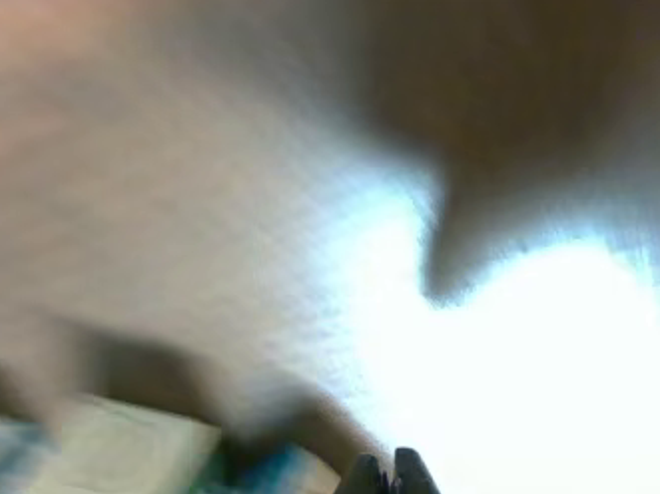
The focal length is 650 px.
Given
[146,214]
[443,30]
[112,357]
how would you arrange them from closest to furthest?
[443,30] < [146,214] < [112,357]

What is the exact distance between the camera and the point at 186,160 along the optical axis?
0.12m

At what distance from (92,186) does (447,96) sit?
7.0 cm

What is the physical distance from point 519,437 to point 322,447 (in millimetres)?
43

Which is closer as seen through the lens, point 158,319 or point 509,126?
point 509,126

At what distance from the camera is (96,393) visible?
0.501 feet

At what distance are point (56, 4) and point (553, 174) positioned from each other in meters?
0.09

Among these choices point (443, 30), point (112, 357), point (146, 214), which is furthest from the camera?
point (112, 357)

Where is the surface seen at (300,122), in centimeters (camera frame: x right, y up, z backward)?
(-0.5, 2.0, -10.8)

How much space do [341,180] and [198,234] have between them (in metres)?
0.03

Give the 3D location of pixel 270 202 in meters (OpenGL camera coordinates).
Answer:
(-0.010, 0.008, -0.116)

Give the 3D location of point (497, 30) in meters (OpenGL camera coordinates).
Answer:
(0.024, 0.031, -0.093)

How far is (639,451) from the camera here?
4.59 inches

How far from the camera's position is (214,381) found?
0.14 meters

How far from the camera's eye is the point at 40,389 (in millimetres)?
158

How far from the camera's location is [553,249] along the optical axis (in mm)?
105

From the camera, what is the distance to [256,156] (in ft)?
0.37

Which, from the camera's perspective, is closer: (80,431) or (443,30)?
(443,30)

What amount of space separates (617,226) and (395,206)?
0.04 metres

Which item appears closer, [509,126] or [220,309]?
[509,126]

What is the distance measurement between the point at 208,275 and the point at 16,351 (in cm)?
5.9

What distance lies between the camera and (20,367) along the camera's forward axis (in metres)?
0.16

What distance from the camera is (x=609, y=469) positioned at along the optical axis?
0.12 metres
